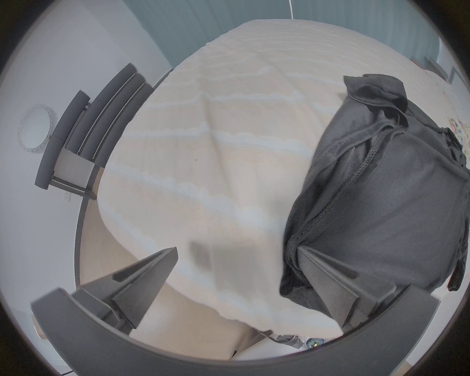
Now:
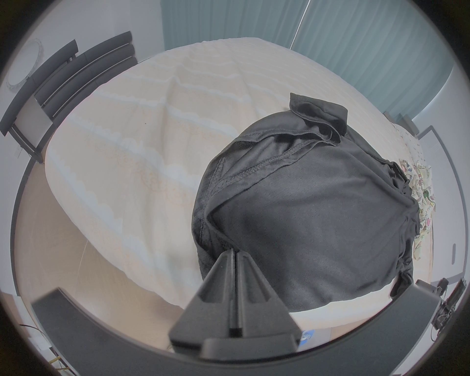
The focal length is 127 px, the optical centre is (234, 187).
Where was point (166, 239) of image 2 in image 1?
[263, 287]
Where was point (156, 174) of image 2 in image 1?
[235, 223]
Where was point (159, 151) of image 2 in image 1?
[228, 194]
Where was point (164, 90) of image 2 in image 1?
[199, 112]
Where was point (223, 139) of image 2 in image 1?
[294, 160]
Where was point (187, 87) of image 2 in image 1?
[222, 100]
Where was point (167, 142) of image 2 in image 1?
[232, 181]
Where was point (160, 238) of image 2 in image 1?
[256, 288]
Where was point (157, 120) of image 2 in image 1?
[209, 154]
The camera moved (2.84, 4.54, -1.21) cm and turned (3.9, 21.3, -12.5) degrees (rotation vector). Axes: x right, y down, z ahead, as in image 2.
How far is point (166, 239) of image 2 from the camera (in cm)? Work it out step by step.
In image 1: (263, 287)
Lens distortion: too large to triangulate
Depth by eye ≈ 9.1 cm
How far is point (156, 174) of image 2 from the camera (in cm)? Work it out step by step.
In image 1: (235, 223)
Lens distortion: too large to triangulate
Depth by eye ≈ 10.8 cm
